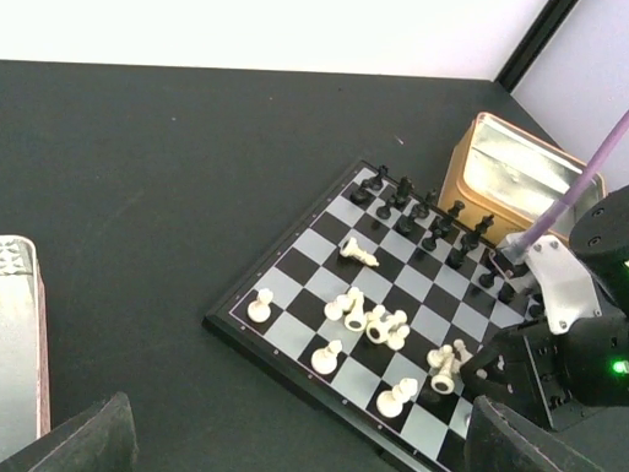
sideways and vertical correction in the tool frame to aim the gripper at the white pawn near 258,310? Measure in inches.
In the end effector's frame, pointing the fingers straight at the white pawn near 258,310 calls for a shift of 1.5 inches to the left and 5.0 inches down.

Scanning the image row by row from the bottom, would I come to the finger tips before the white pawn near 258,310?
Yes.

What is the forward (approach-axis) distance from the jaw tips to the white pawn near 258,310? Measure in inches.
Projected onto the approach axis, the distance from the fingertips to the white pawn near 258,310 comes to 9.9 inches.

